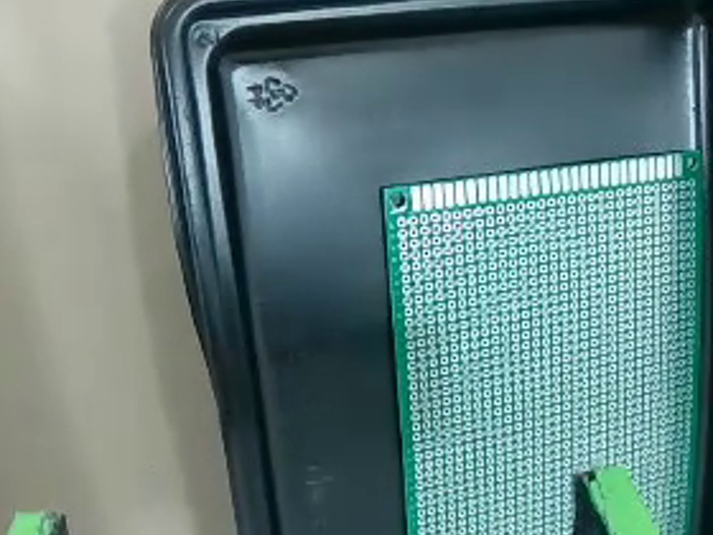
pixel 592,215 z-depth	0.210 m
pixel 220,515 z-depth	0.203 m
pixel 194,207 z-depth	0.168 m
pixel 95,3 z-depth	0.171 m
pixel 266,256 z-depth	0.192 m
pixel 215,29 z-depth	0.162 m
